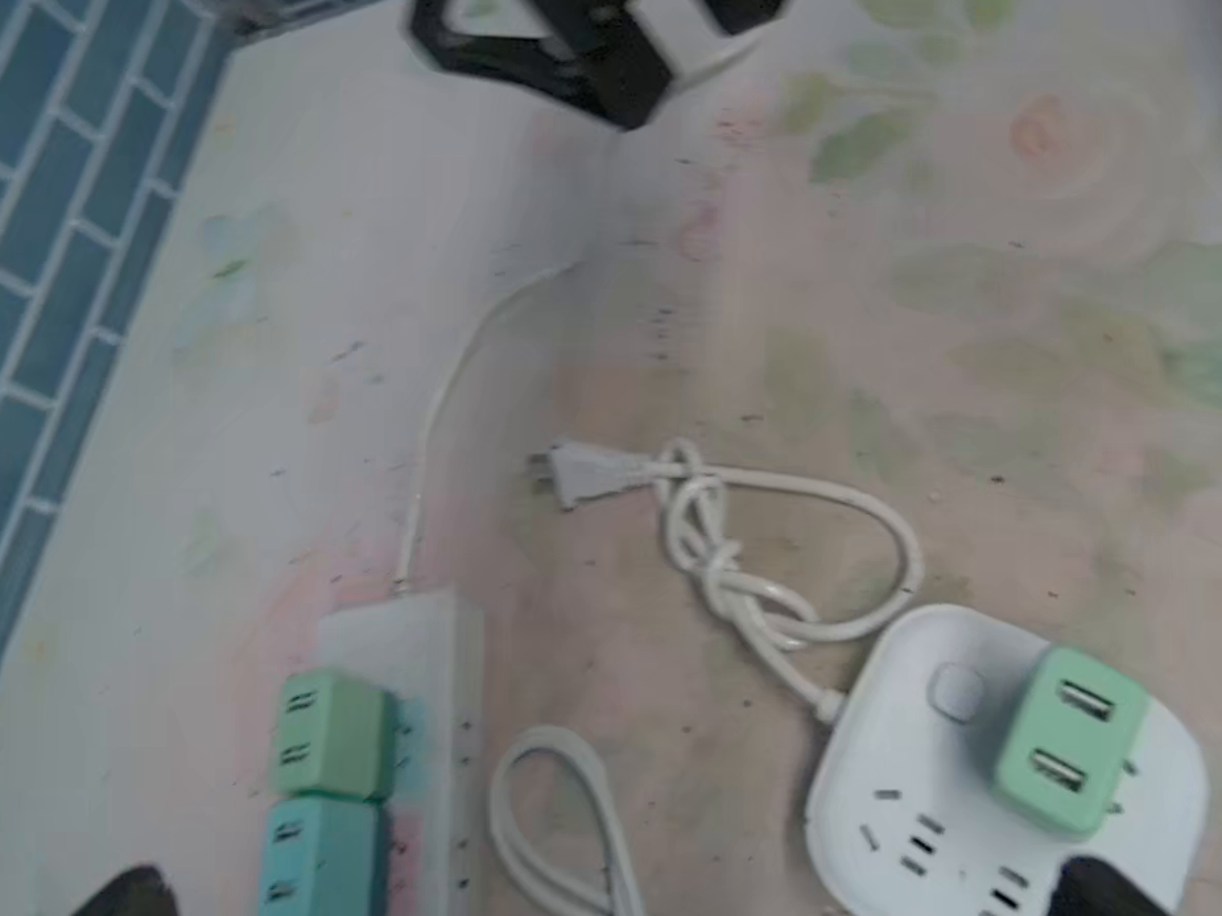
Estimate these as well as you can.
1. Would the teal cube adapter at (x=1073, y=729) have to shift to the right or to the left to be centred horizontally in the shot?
left
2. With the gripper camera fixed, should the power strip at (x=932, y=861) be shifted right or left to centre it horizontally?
left
